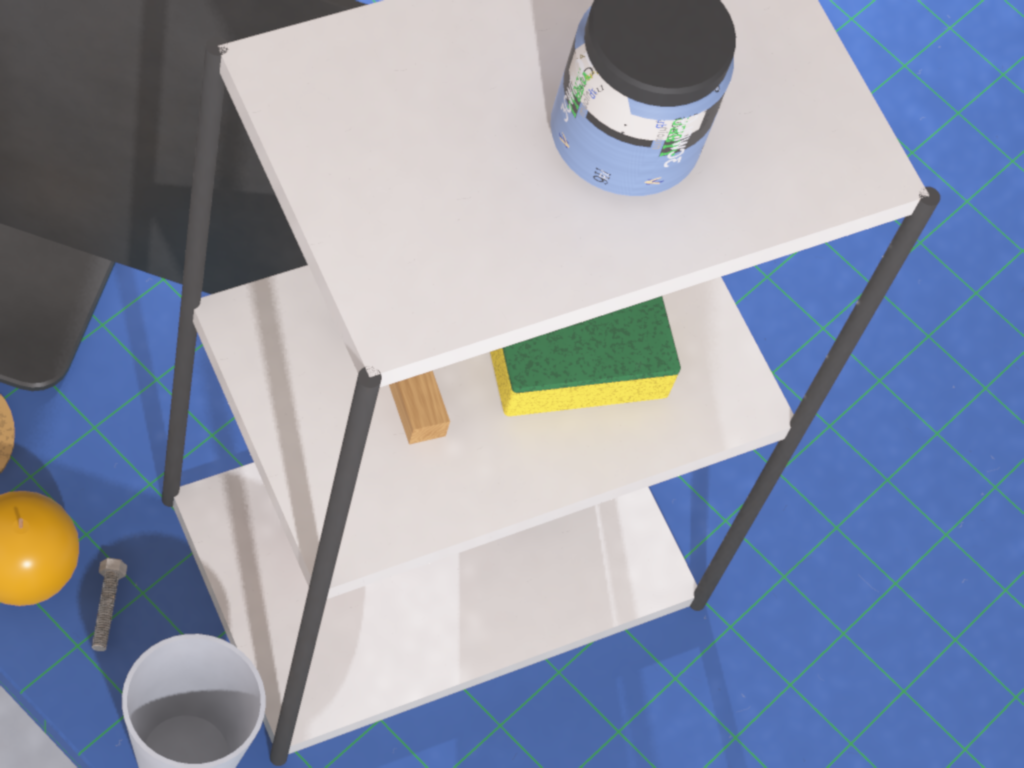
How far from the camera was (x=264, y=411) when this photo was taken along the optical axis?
1535mm

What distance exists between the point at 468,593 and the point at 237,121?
381 mm

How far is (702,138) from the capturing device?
1298 mm

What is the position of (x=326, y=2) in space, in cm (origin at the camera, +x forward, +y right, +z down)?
(148.0, -10.5, -21.5)

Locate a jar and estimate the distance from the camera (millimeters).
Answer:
(642,91), 1244 millimeters

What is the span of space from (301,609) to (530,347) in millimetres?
325

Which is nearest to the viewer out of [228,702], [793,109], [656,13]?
[656,13]

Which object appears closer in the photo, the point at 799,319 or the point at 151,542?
the point at 151,542

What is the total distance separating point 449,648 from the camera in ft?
5.816

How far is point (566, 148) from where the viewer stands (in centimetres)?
131.3

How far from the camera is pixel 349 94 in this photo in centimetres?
132.7

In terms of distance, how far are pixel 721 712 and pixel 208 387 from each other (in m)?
0.425

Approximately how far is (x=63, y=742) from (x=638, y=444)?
0.450 m

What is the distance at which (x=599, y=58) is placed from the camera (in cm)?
124.7

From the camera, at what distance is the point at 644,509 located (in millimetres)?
1845

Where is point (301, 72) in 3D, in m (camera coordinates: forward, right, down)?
(1.328, -0.107, -0.158)

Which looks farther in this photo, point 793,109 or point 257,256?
point 257,256

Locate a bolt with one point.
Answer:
(107, 600)

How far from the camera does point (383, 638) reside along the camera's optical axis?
1.769 m
